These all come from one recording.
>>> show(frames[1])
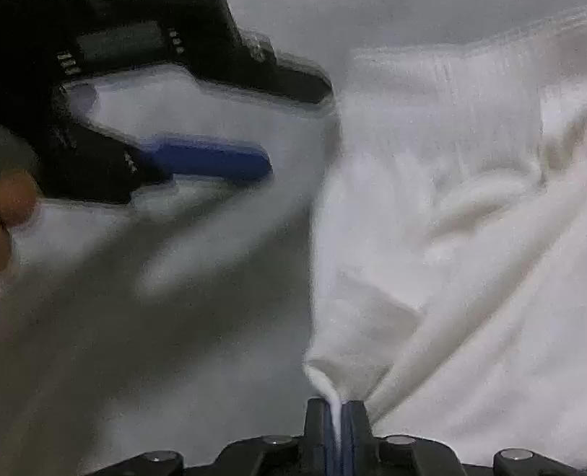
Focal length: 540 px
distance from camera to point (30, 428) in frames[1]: 22.5 cm
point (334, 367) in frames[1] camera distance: 16.2 cm
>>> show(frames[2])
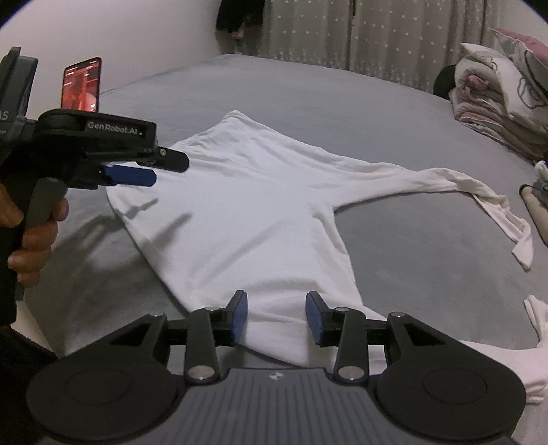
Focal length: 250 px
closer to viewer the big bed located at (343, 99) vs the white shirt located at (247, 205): the white shirt
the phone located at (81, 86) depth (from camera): 26.5 cm
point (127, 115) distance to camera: 53.7 cm
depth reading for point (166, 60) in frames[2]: 169.2 cm
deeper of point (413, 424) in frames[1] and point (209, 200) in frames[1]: point (209, 200) in frames[1]
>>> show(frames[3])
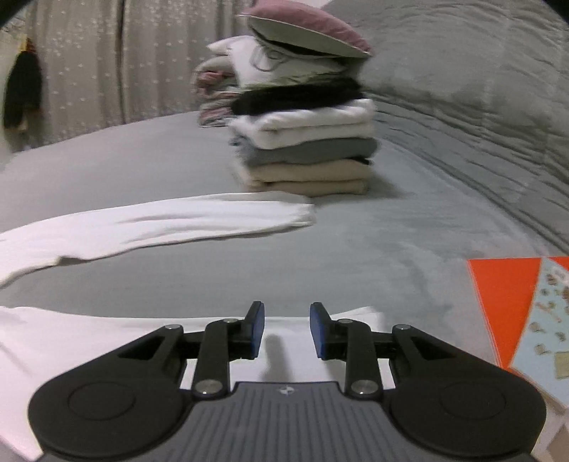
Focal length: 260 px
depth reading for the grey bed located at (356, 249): 27.1 cm
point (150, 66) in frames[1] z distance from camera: 15.0 cm
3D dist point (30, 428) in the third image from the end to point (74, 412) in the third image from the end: 3.0 cm
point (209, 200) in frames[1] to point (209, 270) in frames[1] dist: 4.6 cm
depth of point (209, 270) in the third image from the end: 24.1 cm
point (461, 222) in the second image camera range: 26.4 cm
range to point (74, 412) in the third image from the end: 22.1 cm
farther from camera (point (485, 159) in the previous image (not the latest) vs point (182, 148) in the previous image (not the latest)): point (485, 159) in the previous image (not the latest)
